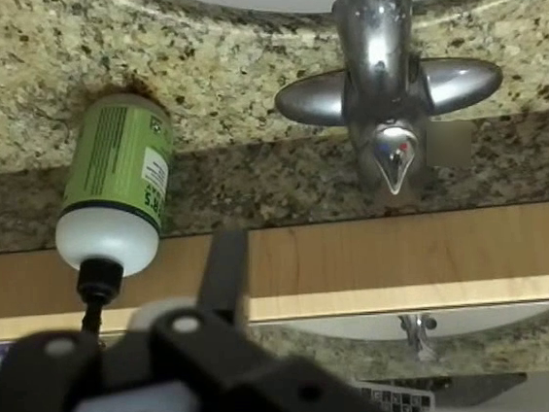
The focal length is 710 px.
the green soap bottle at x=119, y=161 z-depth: 47.5 centimetres
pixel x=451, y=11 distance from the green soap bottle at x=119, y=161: 23.5 centimetres
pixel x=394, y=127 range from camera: 40.4 centimetres
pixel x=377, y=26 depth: 35.7 centimetres
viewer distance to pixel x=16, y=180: 59.6 centimetres
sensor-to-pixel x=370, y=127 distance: 41.1 centimetres
